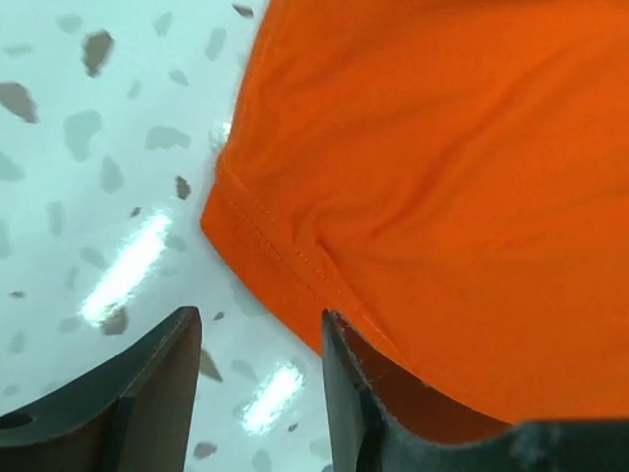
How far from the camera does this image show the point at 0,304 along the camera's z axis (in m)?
0.216

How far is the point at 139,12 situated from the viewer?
0.680 ft

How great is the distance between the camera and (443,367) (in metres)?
0.250

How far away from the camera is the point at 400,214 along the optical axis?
23.6 centimetres

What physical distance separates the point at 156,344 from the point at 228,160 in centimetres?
12.6

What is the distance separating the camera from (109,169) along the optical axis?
215 mm

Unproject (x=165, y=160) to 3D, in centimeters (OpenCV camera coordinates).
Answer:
(-6.6, -3.4, 21.8)

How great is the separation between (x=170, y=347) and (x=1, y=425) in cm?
4.2

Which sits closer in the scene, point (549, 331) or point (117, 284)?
point (117, 284)

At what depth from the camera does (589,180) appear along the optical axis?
246 mm

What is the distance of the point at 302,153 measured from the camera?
22.5cm

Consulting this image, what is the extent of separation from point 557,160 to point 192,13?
0.180 metres

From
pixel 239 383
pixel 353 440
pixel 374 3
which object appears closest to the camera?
pixel 353 440

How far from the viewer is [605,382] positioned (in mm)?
263

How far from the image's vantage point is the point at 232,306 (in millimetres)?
232

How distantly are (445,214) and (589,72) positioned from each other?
0.309 ft

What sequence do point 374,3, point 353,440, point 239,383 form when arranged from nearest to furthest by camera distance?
point 353,440, point 374,3, point 239,383

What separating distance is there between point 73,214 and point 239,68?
97mm

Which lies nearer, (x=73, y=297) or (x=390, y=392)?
(x=390, y=392)

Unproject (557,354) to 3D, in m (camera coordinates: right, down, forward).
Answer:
(0.122, 0.060, 0.257)

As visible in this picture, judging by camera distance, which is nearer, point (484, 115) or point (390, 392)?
point (390, 392)

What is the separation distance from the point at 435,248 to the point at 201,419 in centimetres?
13.9

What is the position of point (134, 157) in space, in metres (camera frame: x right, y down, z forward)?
(-0.079, -0.034, 0.216)
